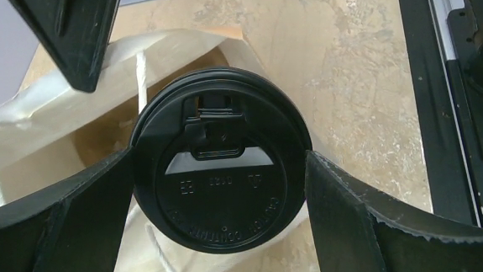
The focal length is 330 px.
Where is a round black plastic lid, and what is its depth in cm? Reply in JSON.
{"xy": [221, 143], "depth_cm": 14.1}
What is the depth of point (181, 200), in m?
0.14
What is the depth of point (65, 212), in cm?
8.3
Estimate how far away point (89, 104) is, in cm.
20.1
